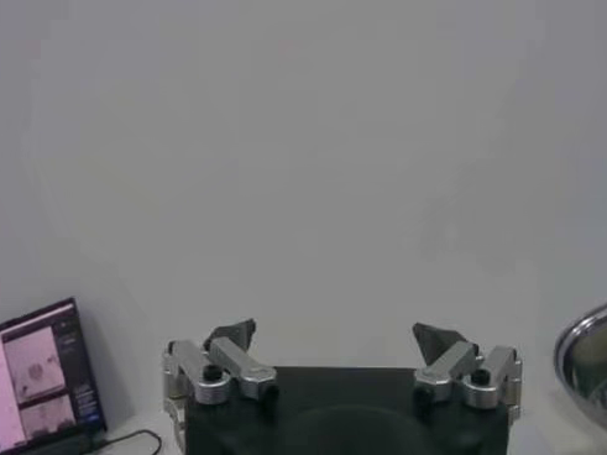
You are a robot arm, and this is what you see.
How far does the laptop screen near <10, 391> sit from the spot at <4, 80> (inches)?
24.5 in

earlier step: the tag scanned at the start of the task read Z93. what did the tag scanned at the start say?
the tag read Z93.

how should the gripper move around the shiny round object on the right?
go slowly and avoid bumping its rim

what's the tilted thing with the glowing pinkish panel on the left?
it's a lit-up display screen.

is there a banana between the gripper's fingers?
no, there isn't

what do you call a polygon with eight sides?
a polygon with eight sides is called an octagon.

